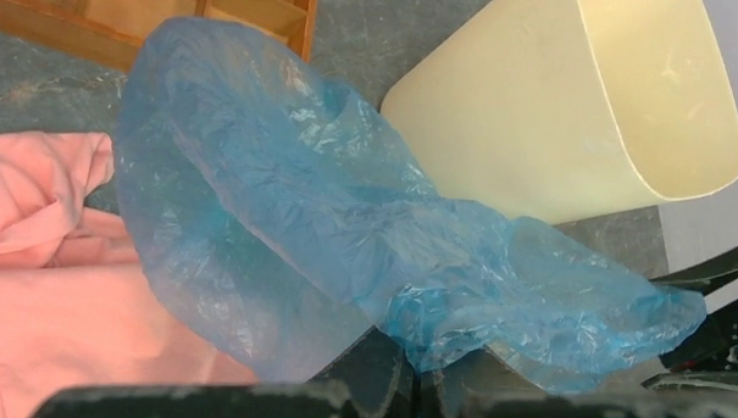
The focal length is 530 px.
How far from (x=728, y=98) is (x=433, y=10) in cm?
34.5

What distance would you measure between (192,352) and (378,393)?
34.8 centimetres

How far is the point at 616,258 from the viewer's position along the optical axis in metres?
0.722

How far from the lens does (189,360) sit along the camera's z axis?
1.260 ft

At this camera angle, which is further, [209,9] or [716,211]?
[716,211]

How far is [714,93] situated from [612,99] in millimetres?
97

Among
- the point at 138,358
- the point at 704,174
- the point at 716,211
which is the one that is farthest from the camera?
the point at 716,211

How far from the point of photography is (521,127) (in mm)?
377

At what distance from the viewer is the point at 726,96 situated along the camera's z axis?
42.3cm

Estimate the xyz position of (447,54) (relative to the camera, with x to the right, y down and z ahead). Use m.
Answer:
(0.068, -0.133, 0.451)

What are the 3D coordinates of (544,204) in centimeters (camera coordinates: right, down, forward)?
(13.7, -0.4, 39.9)

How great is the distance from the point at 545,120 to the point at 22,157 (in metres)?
0.346

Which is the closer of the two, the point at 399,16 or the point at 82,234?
the point at 82,234

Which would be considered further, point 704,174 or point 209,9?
point 209,9

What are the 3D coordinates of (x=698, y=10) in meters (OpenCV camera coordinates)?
(0.287, -0.174, 0.432)

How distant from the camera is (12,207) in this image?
35.0 cm

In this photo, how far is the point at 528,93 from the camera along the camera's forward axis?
0.364 m

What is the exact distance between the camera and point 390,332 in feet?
0.336

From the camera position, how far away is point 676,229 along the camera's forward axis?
81.5cm

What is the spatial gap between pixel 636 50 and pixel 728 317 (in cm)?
26.2

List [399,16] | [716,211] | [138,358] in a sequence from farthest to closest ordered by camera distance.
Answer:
[716,211] → [399,16] → [138,358]

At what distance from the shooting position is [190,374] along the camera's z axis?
0.381 m

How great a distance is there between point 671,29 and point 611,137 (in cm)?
21.8
